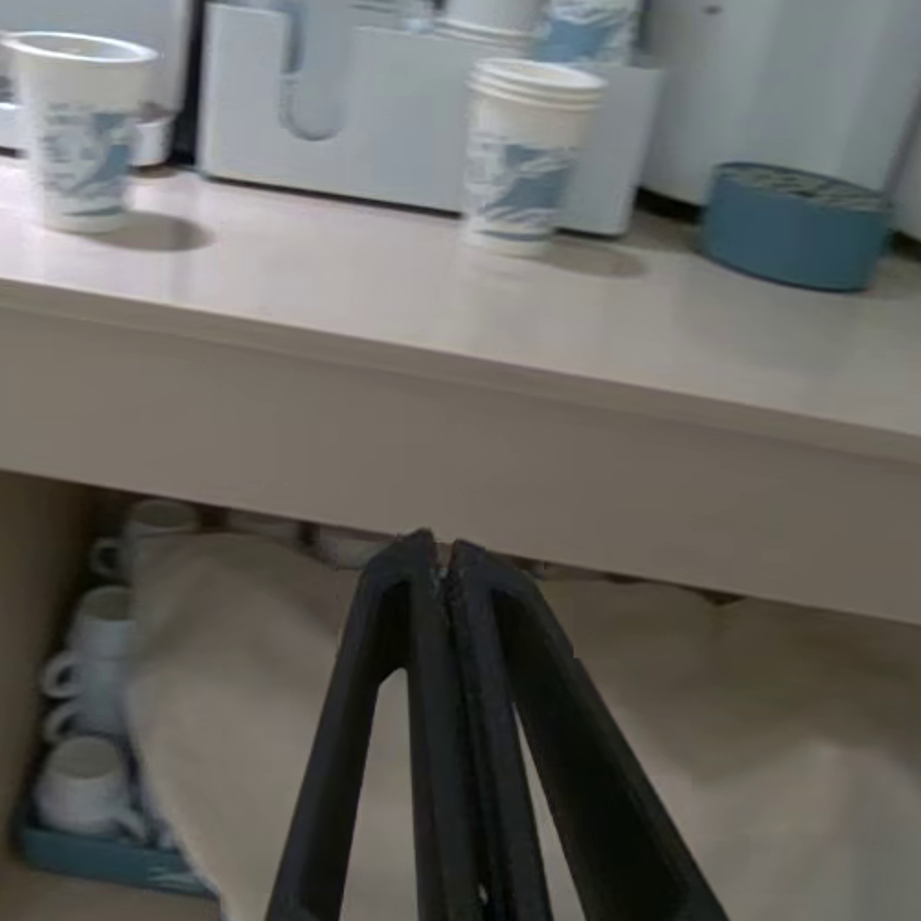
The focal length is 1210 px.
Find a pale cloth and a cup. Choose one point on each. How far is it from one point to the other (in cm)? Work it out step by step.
Pale cloth: pixel (857, 749), depth ≈ 82.7 cm
Cup: pixel (530, 96), depth ≈ 67.6 cm
Offset across the image ≈ 45.5 cm
Depth offset = 82.7 − 67.6 = 15.1 cm
Total distance = √(offset across the image² + depth offset²) = √(45.5² + 15.1²) = 47.9 cm
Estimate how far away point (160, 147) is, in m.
0.772
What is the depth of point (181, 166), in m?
0.801
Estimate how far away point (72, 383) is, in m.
0.608
